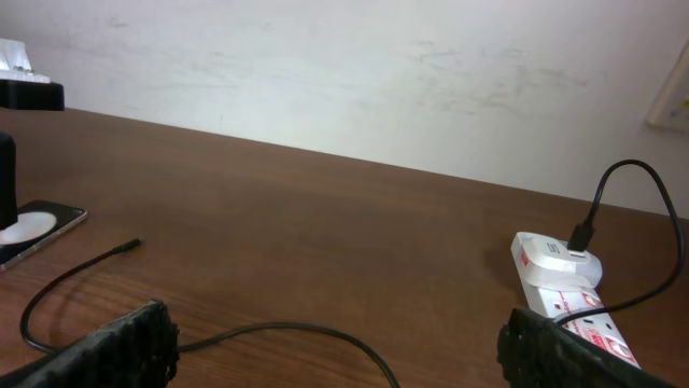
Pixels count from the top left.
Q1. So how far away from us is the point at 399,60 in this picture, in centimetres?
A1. 55.1cm

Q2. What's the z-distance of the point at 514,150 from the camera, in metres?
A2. 0.578m

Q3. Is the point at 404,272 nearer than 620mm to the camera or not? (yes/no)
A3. yes

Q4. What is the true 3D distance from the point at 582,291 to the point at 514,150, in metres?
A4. 0.301m

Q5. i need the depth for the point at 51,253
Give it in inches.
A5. 13.6in

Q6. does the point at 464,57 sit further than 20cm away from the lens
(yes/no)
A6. yes

